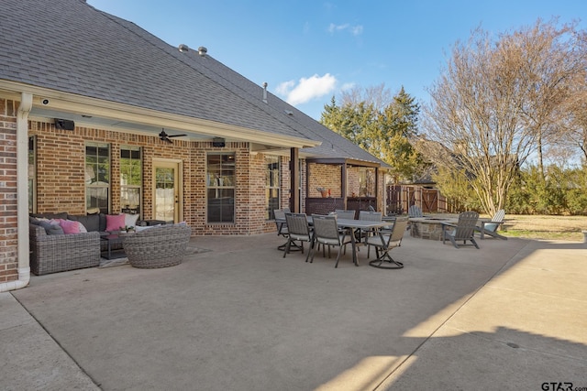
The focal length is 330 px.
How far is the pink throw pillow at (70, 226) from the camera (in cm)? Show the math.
Edges: (60, 226), (79, 226)
Real span ≈ 35.2 cm
Apparent span = 79 - 60 = 19 px
Depth = focal length × real span / apparent span = 330 × 35.2 / 19 = 611.4 cm
